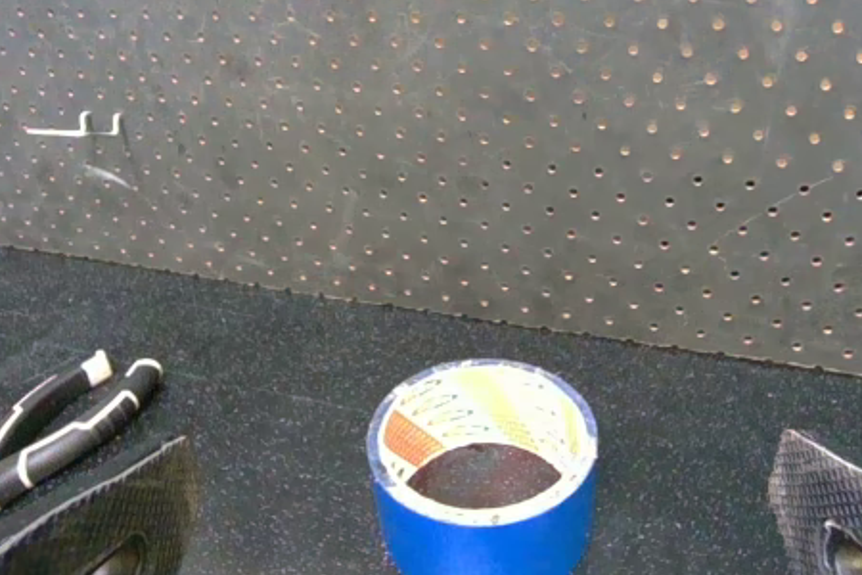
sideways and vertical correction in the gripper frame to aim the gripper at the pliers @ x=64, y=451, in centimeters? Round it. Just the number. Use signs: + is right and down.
(-21, 16)
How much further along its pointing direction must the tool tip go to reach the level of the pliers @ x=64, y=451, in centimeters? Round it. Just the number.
15
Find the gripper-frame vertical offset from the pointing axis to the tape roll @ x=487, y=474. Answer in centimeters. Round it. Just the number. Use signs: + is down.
16
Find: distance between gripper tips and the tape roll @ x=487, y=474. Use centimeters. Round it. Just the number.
21
